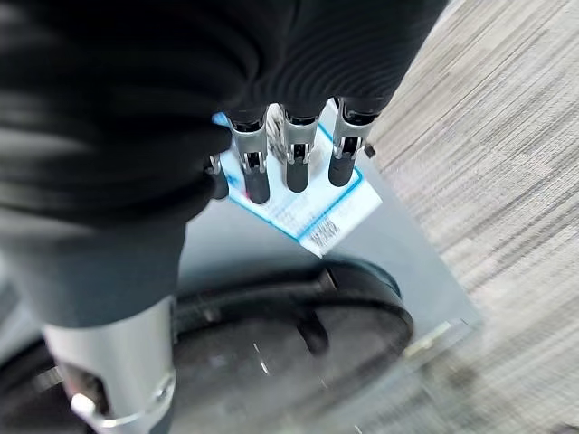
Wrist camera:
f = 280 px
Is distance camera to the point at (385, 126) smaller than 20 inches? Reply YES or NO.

NO.

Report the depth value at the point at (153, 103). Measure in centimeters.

4.9 centimeters.

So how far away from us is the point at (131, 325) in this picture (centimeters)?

6.6 centimeters.

